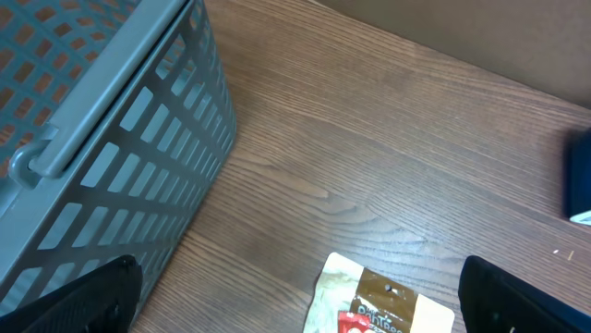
Prompt: Are you pointing at the grey slatted basket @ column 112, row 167 closely enough that the miss is under 5 centimetres?
Response: no

Prompt: Report the distance the snack bag @ column 355, row 291 lies ahead of the fingertips along the gripper's heading.
Response: 17.9 centimetres

Prompt: The snack bag @ column 355, row 291 sits on which side of the fingers, left or right?
Response: right

Prompt: Advance the TCP 5.7 centimetres along its approach direction: would it remain short of the grey slatted basket?
Response: yes

